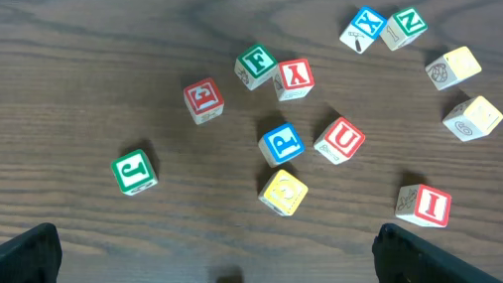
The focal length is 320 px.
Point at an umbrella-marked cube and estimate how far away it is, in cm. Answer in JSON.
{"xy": [363, 30], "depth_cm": 33.1}
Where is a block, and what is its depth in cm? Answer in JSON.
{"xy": [423, 207], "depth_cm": 28.4}
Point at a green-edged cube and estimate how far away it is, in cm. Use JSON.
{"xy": [255, 67], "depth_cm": 31.4}
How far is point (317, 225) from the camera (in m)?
0.30
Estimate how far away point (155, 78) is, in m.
0.34
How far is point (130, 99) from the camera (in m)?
0.33
